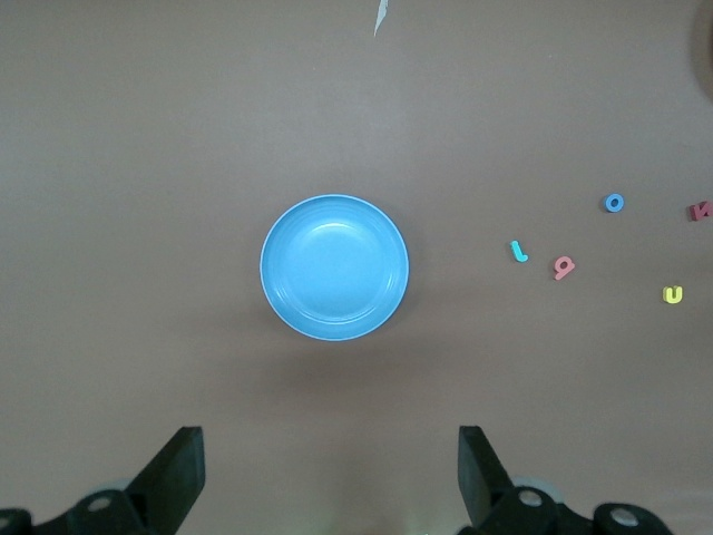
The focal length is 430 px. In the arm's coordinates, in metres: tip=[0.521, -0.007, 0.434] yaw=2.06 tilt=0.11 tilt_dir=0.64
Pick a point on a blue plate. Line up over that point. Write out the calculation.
Blue plate: at (333, 268)
Where the gripper would land: (346, 255)
Gap right in the picture ≈ -0.019 m
Gap up in the picture ≈ -0.016 m
Picture right, in the arm's axes = (cos(yaw), sin(yaw)) = (cos(2.06), sin(2.06)) = (-0.470, 0.883)
Picture up, in the arm's axes = (-sin(yaw), cos(yaw)) = (-0.883, -0.470)
Move = gap right · picture right + gap up · picture up = -0.019 · (-0.470, 0.883) + (-0.016) · (-0.883, -0.470) = (0.023, -0.009) m
Target = tip + move = (0.521, -0.007) + (0.023, -0.009) = (0.544, -0.016) m
Length of the move = √(0.023² + (-0.009)²) = 0.025 m
Already lined up (within 0.02 m)? 0.025 ≥ 0.02, so no
